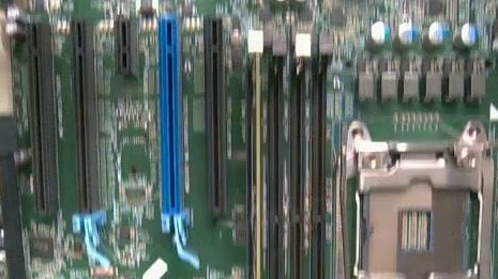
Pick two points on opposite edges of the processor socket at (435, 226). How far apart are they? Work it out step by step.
Actual span: about 7.6 cm
Opposite edges: (337, 226), (491, 226)
Span in the image = 491 - 337 = 154 px
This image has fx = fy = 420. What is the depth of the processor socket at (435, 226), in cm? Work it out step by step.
Distance = focal length * actual span / span in the image = 420 * 7.6 / 154 = 20.7 cm
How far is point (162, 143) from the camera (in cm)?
19.5
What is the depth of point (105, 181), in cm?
20.5
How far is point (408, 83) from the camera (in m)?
0.194
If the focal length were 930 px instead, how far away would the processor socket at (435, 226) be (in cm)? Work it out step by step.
Distance = focal length * actual span / span in the image = 930 * 7.6 / 154 = 45.9 cm
